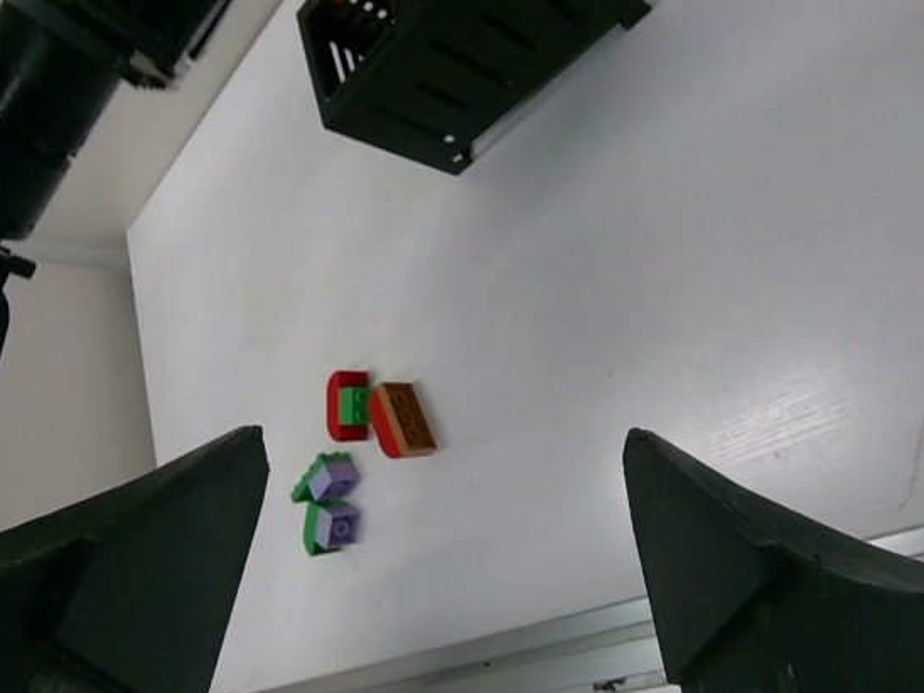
**Question:** Could the fingertips reach the loose legos at (378, 415) only by traveling more than 80cm in a straight line? Write 1 for yes and 0 for no.
**Answer:** 0

**Question:** Does 20cm of forward motion overshoot the black bins at (454, 61), in terms of where the gripper's fingertips end up? Write 1 for yes and 0 for no.
**Answer:** 0

**Question:** Down or up in the picture: which way must the black bins at (454, 61) go to end up at the loose legos at (378, 415)?
**Answer:** Down

